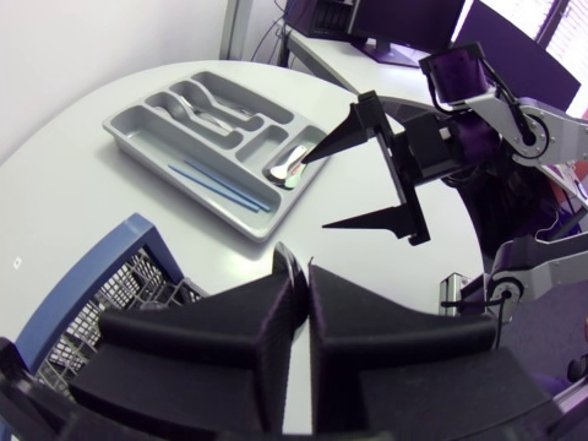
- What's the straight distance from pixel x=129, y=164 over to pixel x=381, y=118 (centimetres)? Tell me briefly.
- Around 40.7 centimeters, point to point.
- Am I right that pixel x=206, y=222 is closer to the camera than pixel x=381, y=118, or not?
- no
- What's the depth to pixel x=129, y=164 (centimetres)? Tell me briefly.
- Close to 41.4 centimeters.
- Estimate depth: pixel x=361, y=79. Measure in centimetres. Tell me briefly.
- It's roughly 84.7 centimeters from the lens.
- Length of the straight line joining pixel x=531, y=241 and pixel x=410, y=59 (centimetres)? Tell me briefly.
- Somewhere around 128.8 centimeters.
